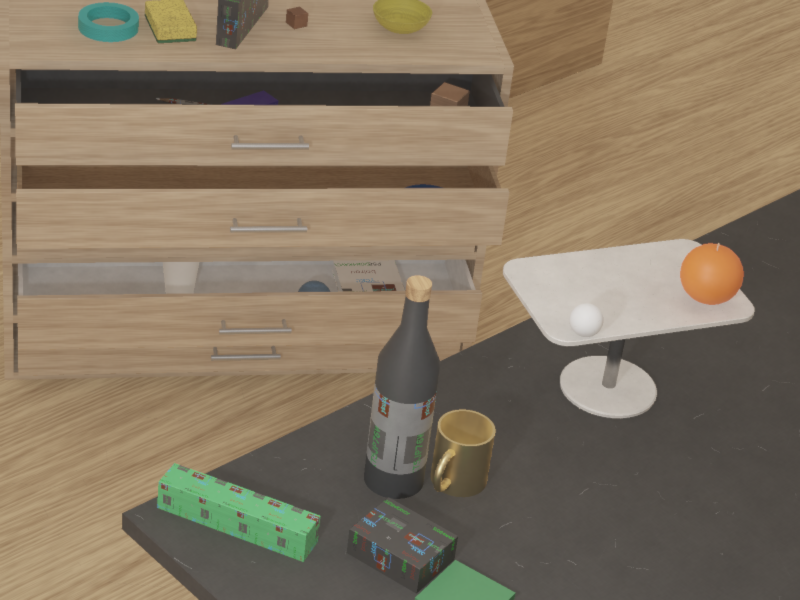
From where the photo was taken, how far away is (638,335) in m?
2.486

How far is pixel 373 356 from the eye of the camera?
379.7 cm

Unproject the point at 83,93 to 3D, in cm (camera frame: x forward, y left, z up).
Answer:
(350.7, 56.8, 37.1)

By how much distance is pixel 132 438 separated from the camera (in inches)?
141.58

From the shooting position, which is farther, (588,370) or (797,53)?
(797,53)

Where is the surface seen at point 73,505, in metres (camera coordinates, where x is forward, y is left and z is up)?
(3.430, 0.573, -0.361)

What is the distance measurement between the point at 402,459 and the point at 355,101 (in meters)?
1.321

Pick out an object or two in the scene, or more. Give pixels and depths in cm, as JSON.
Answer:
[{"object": "box", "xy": [238, 512], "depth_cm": 231.7}]

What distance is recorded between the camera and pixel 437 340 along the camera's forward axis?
3676 millimetres

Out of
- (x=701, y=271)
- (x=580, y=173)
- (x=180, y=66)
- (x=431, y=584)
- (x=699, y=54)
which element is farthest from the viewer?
(x=699, y=54)

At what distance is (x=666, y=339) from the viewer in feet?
9.088

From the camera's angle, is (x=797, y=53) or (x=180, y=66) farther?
(x=797, y=53)

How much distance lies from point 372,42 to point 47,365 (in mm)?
868

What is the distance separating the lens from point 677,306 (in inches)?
100.01

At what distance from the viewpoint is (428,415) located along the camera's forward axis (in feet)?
7.777

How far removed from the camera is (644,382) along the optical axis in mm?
2667

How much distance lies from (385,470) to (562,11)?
8.451 feet

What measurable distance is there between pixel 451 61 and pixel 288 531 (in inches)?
54.41
